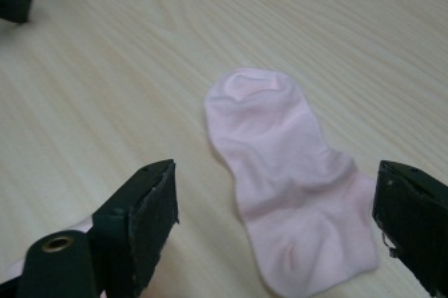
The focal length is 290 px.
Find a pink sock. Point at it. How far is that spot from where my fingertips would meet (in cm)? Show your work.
Where the fingertips would meet: pixel (272, 177), depth ≈ 11.2 cm
Pink sock: pixel (304, 190), depth ≈ 19.3 cm
Forward = object depth - fingertip depth = 19.3 - 11.2 = 8.1 cm
Right of the fingertips ≈ 2.7 cm
Down from the fingertips ≈ 1.4 cm
Total distance = √(forward² + right² + down²) = √(8.1² + 2.7² + 1.4²) = 8.7 cm
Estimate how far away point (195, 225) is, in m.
0.19
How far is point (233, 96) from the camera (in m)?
0.22
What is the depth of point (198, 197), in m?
0.20
